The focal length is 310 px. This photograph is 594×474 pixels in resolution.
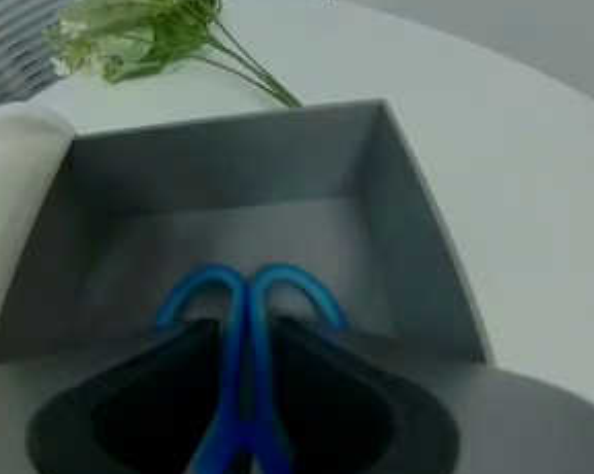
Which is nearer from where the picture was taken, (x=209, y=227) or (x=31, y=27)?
(x=209, y=227)

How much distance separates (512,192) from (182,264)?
186mm

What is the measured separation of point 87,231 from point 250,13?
0.29 m

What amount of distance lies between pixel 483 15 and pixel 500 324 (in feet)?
3.48

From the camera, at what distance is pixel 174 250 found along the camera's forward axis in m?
0.15

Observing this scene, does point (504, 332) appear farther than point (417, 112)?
No

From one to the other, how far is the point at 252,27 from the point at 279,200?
0.713 feet

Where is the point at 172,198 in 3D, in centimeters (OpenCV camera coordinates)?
(-6.2, -1.8, 14.6)

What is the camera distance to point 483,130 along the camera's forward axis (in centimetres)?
19.3

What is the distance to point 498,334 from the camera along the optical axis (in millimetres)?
134

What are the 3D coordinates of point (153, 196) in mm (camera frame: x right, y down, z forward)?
(-70, -18, 142)

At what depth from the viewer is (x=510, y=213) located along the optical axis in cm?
16.4

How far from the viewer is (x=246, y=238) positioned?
0.15 meters

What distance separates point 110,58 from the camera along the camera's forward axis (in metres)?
0.20

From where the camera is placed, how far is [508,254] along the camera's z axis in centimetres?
15.3

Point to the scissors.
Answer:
(242, 421)

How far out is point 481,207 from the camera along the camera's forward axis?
16.6 centimetres

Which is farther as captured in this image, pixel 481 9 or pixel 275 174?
pixel 481 9

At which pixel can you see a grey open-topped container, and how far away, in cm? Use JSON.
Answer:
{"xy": [196, 184], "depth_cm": 14.0}
